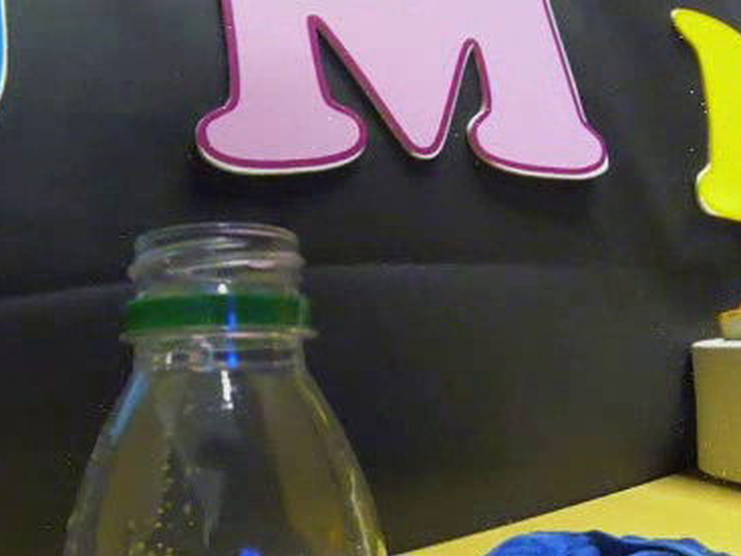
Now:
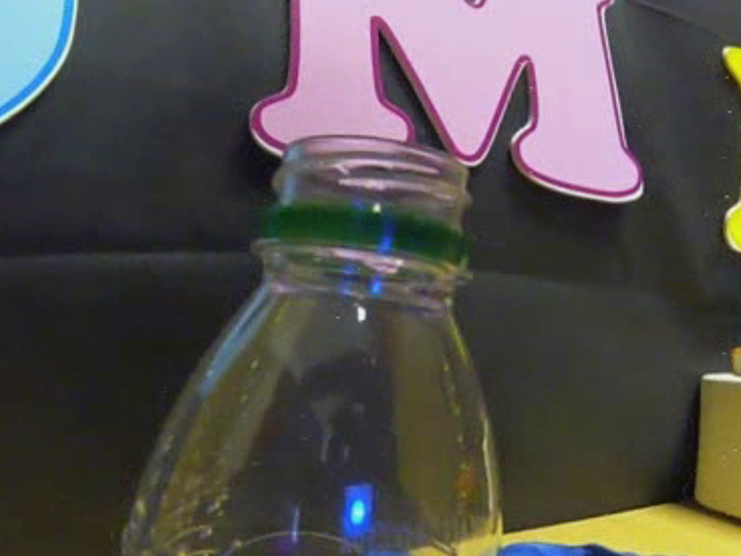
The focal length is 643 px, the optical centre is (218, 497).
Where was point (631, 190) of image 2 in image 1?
[595, 165]
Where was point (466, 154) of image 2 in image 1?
[421, 147]
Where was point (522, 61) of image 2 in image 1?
[468, 45]
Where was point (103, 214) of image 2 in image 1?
[59, 250]
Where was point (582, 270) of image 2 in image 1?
[555, 253]
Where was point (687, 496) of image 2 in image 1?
[691, 466]
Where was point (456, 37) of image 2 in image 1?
[397, 28]
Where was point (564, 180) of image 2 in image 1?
[526, 162]
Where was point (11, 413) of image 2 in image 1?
out of view
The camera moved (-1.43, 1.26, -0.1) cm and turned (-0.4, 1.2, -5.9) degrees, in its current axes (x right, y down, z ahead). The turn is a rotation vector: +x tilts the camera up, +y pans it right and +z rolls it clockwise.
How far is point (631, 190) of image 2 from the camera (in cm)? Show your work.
In image 1: (595, 165)
Lens distortion: too large to triangulate
Depth ~ 37.6 cm
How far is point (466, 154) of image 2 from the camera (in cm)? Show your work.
In image 1: (421, 147)
Lens distortion: too large to triangulate
Depth ~ 34.4 cm
